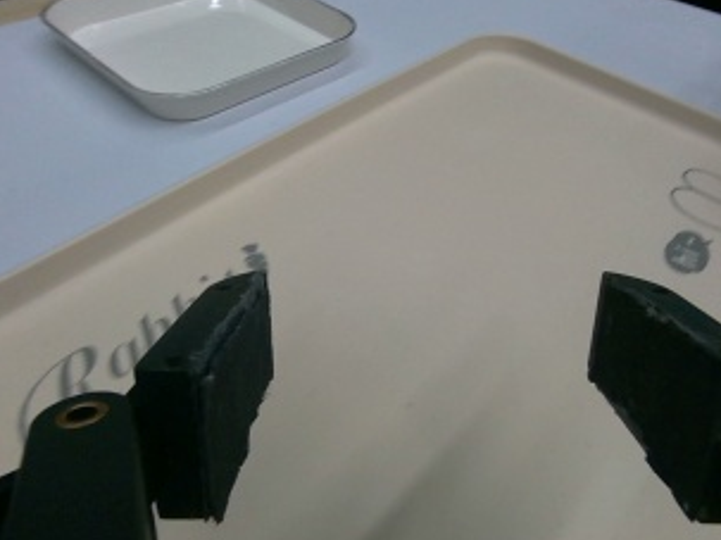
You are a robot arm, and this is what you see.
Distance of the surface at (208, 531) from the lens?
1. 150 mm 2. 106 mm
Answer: 1. 150 mm
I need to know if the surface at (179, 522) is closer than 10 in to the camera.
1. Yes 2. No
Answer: 1. Yes
